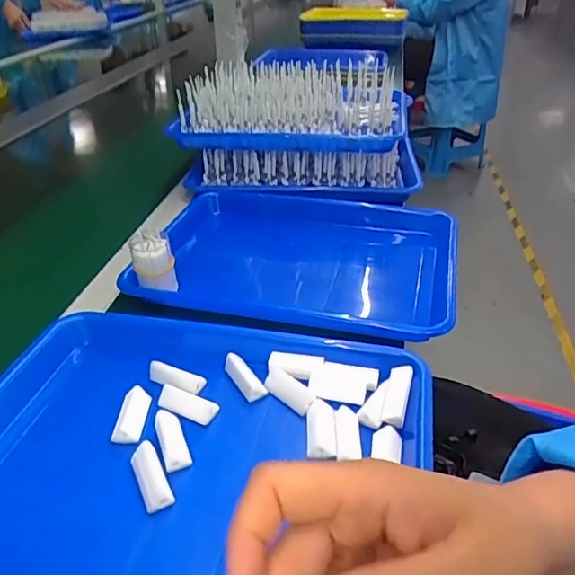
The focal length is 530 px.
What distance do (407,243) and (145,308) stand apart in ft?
1.092

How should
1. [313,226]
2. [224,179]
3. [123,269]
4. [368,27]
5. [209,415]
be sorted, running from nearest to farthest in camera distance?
[209,415]
[123,269]
[313,226]
[224,179]
[368,27]

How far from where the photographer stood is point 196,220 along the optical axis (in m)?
0.724

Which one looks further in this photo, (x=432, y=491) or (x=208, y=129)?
(x=208, y=129)

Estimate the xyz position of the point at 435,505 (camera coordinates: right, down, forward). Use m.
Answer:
(0.051, 0.076, 0.185)

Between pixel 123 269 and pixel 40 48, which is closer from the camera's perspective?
pixel 123 269

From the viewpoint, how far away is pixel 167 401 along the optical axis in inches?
16.68

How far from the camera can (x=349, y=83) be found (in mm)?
831

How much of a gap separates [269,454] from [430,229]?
38.6 centimetres

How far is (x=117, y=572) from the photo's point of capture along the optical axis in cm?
31.7

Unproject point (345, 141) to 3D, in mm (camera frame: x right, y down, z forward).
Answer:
(76, -191, 700)

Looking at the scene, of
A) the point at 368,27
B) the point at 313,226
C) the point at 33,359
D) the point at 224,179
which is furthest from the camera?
the point at 368,27

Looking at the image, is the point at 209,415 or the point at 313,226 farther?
the point at 313,226

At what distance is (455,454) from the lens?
2.257 feet

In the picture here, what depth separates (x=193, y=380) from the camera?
0.434 metres

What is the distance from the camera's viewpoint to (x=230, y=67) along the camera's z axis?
854mm

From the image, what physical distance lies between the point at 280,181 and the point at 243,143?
79 mm

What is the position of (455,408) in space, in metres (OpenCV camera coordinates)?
(0.227, 0.164, 0.723)

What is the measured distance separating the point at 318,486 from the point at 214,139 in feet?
2.073

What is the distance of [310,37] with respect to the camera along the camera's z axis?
1.888m

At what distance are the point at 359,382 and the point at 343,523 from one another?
0.246 m

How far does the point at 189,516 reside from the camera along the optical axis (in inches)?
13.56

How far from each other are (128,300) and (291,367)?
20.2 cm
